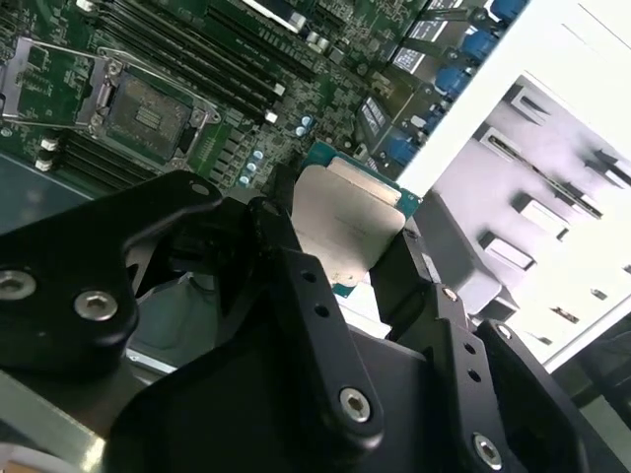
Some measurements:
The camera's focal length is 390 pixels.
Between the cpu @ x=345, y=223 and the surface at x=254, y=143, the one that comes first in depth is the cpu @ x=345, y=223.
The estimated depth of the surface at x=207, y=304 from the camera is 0.33m.
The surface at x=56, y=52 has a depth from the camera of 0.30m.
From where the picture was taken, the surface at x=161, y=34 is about 0.29m away.
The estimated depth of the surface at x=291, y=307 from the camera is 0.08m.
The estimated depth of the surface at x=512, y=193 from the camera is 0.36m.
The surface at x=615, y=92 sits 0.32m from the camera.
